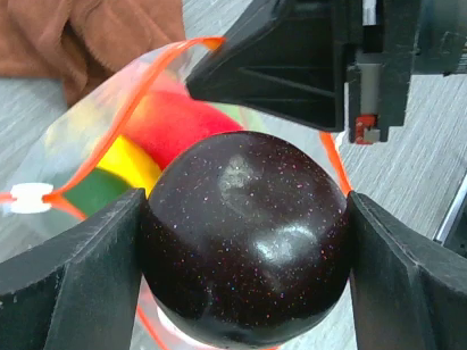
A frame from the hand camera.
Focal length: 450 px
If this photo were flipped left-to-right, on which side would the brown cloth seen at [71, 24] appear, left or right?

Right

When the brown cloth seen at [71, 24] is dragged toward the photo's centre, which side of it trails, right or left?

Left

